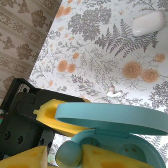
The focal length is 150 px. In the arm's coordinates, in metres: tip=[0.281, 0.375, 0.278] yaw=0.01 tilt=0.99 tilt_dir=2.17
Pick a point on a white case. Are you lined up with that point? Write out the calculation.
White case: at (148, 22)
Going straight down, the gripper lands at: (65, 152)
Offset right in the image ≈ 0.037 m
Offset up in the image ≈ 0.245 m
Image right, in the arm's axes = (cos(yaw), sin(yaw)) = (cos(0.01), sin(0.01)) = (1.000, 0.010)
Image up, in the arm's axes = (-sin(yaw), cos(yaw)) = (-0.010, 1.000)
Move = offset right × image right + offset up × image up = 0.037 × (1.000, 0.010) + 0.245 × (-0.010, 1.000) = (0.035, 0.245) m
New position = tip + move = (0.281, 0.375) + (0.035, 0.245) = (0.316, 0.620) m
Distance to move = √(0.035² + 0.245²) = 0.247 m
Lined up (within 0.02 m)? 0.247 ≥ 0.02, so no
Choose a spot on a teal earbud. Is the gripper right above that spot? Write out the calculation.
Teal earbud: at (69, 154)
Going straight down, the gripper lands at: (65, 152)
Offset right in the image ≈ 0.008 m
Offset up in the image ≈ 0.000 m
Image right, in the arm's axes = (cos(yaw), sin(yaw)) = (cos(0.01), sin(0.01)) = (1.000, 0.010)
Image up, in the arm's axes = (-sin(yaw), cos(yaw)) = (-0.010, 1.000)
Move = offset right × image right + offset up × image up = 0.008 × (1.000, 0.010) + 0.000 × (-0.010, 1.000) = (0.008, 0.000) m
New position = tip + move = (0.281, 0.375) + (0.008, 0.000) = (0.289, 0.375) m
Distance to move = √(0.008² + 0.000²) = 0.008 m
Lined up (within 0.02 m)? 0.008 < 0.02, so yes
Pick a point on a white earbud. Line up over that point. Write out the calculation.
White earbud: at (114, 92)
Going straight down, the gripper lands at: (65, 152)
Offset right in the image ≈ -0.066 m, after correcting for the viewing angle (in raw pixels, the point is right of the landing spot)
Offset up in the image ≈ 0.121 m
Image right, in the arm's axes = (cos(yaw), sin(yaw)) = (cos(0.01), sin(0.01)) = (1.000, 0.010)
Image up, in the arm's axes = (-sin(yaw), cos(yaw)) = (-0.010, 1.000)
Move = offset right × image right + offset up × image up = -0.066 × (1.000, 0.010) + 0.121 × (-0.010, 1.000) = (-0.067, 0.120) m
New position = tip + move = (0.281, 0.375) + (-0.067, 0.120) = (0.214, 0.495) m
Distance to move = √((-0.067)² + 0.120²) = 0.137 m
Already lined up (within 0.02 m)? 0.137 ≥ 0.02, so no
